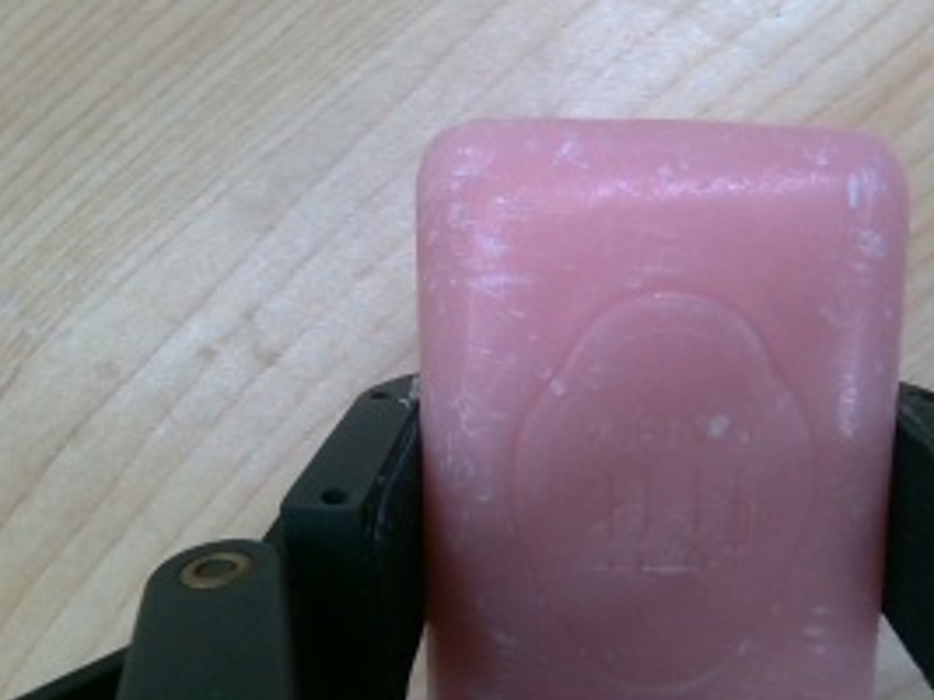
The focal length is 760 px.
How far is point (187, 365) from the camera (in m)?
0.13
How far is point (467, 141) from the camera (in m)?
0.07
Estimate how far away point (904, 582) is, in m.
0.08
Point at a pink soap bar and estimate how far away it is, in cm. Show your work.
Pixel: (662, 260)
Edge pixels: (425, 460), (886, 460)
Size in pixels = 886 − 425 = 461 px
True size ≈ 4.8 cm
Depth = focal length × true size ÷ size in pixels = 760 × 4.8 ÷ 461 = 7.9 cm
